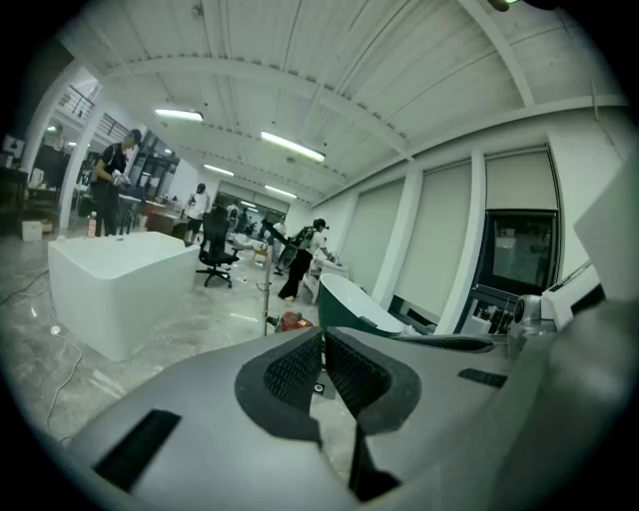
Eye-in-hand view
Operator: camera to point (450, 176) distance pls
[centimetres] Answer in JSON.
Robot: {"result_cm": 148.0}
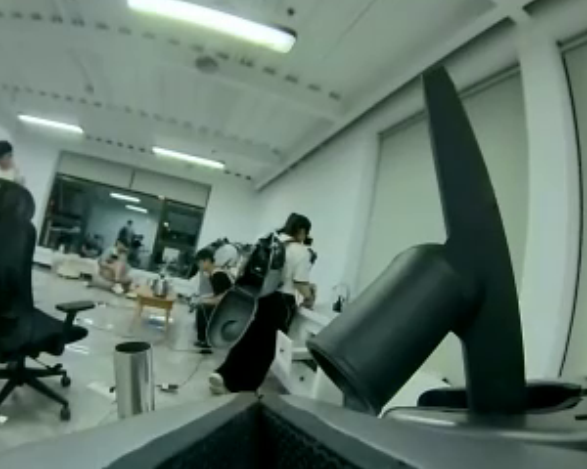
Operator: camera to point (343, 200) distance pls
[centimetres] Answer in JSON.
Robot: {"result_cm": 304.4}
